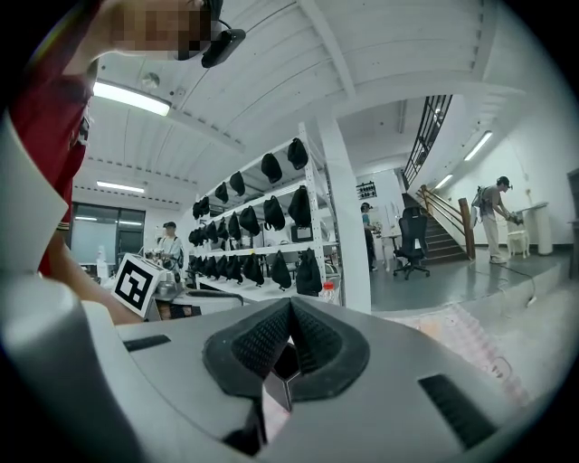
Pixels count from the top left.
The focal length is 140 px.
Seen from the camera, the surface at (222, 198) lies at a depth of 4.6 feet.
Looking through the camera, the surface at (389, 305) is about 4.0 feet away.
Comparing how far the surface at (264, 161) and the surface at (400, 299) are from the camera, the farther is the surface at (400, 299).
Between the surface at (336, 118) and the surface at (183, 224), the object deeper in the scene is the surface at (183, 224).
